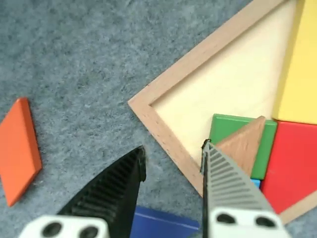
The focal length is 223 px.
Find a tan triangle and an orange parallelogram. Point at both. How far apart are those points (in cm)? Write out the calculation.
Tan triangle: at (243, 141), depth ≈ 12.0 cm
Orange parallelogram: at (19, 149), depth ≈ 14.3 cm
Difference in the image plane ≈ 13.4 cm
Depth difference = 14.3 - 12.0 = 2.3 cm
Total distance = sqrt(difference in the image plane^2 + depth difference^2) = sqrt(13.4^2 + 2.3^2) = 13.6 cm
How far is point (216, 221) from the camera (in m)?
0.073
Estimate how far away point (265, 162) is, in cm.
13.1
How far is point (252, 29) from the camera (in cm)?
12.6
